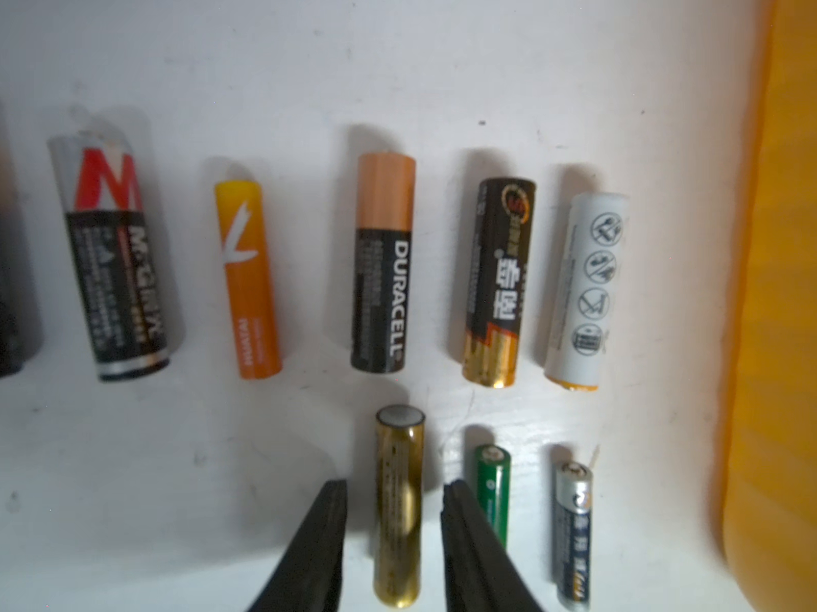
From what the wrist cam shows, up or down to be dead-on the gold battery at <400, 432>?
up

Is the grey battery at <573, 477> less than 10cm from the gripper's fingertips?
yep

